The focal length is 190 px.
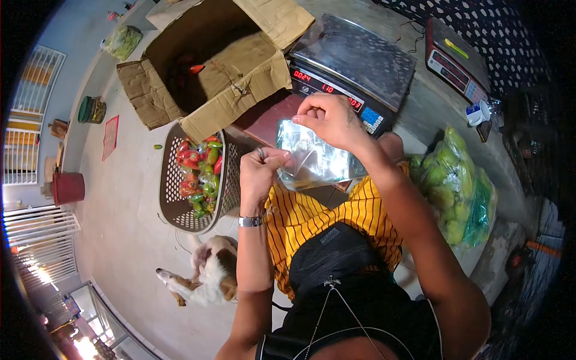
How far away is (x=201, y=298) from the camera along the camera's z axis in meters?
0.645

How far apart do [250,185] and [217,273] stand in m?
0.667

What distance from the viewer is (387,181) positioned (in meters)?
0.290

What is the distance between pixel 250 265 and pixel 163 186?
1.803ft

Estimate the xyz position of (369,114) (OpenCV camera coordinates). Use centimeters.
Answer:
(23.3, -18.0, 46.0)

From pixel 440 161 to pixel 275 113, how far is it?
2.016ft

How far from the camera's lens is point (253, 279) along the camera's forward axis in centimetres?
34.9

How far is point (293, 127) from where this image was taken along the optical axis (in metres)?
0.540

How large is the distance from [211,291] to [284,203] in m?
0.599

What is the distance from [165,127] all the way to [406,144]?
58.08 inches

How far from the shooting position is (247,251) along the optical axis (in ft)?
1.166

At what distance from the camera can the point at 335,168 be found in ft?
1.725

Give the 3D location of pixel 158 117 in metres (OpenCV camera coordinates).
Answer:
(-0.317, -0.153, 0.360)

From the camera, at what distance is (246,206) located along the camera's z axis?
1.128 ft

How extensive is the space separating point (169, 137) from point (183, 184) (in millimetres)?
225

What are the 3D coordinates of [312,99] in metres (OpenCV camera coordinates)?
(0.044, -0.136, 0.296)

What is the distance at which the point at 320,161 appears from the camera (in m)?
0.541

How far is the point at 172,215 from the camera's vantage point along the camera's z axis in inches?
26.11
